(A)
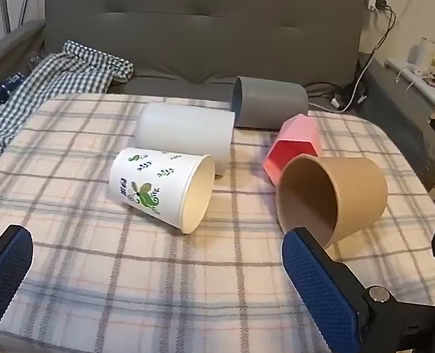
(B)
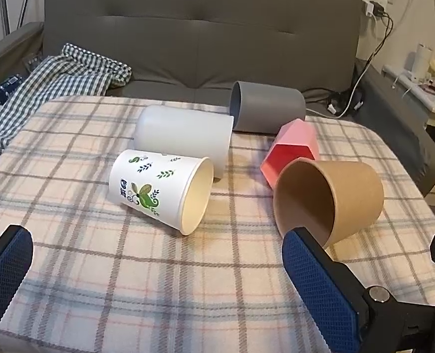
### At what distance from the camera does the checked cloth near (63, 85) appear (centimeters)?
76.4

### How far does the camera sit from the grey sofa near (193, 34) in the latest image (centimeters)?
92.3

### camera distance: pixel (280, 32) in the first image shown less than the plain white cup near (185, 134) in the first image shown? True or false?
false

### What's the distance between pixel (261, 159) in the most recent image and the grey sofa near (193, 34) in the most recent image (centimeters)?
69.7

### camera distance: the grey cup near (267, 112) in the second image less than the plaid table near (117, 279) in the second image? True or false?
false

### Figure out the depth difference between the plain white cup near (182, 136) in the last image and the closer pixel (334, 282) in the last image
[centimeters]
22.4

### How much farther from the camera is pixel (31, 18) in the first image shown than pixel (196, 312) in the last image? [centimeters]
72.3

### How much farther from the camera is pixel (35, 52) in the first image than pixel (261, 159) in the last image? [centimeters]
49.2

